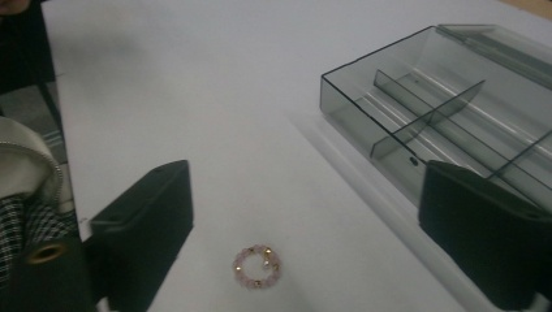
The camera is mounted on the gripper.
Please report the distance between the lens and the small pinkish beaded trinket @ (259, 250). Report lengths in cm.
approx. 17.8 cm
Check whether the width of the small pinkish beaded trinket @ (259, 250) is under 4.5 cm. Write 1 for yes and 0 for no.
1
